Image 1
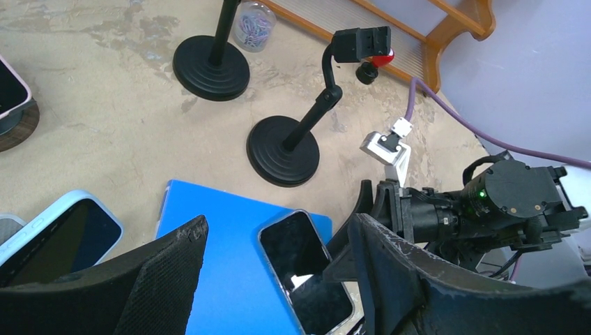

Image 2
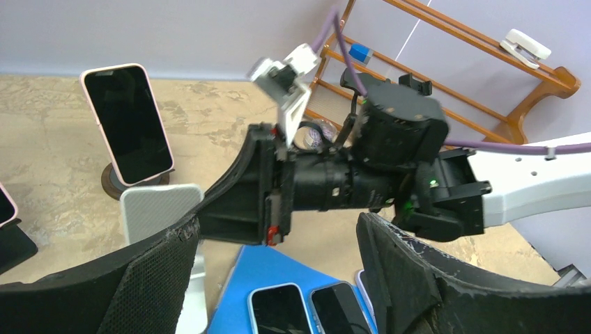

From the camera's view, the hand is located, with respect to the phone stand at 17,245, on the right.
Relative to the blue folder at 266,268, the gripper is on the right.
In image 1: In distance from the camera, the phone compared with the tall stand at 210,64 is closer.
